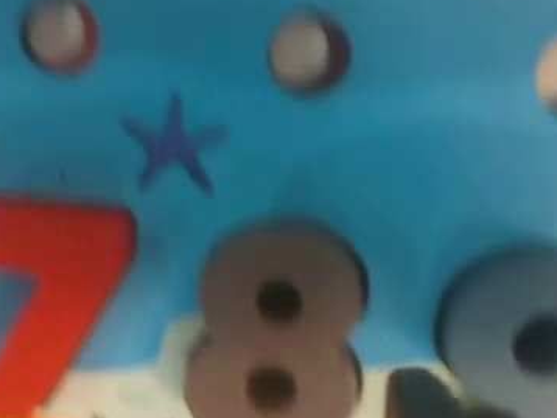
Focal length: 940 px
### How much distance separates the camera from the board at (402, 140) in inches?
5.7 inches

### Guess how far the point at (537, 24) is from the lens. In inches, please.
5.5 inches

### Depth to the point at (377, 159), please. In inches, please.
5.7 inches

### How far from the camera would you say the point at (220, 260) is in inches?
5.7 inches

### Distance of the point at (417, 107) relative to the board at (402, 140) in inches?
0.2 inches

